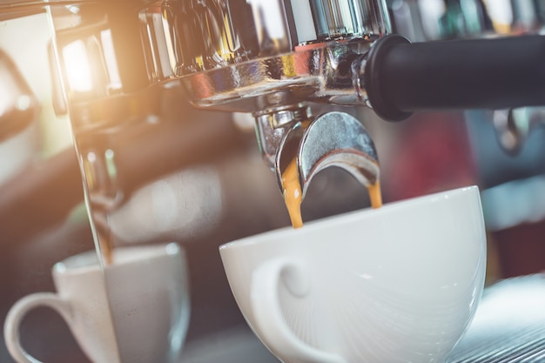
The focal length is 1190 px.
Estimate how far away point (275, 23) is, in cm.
42.7
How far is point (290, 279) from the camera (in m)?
0.412
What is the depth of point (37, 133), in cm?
46.1
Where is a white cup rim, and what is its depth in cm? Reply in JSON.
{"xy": [352, 217], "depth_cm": 42.4}
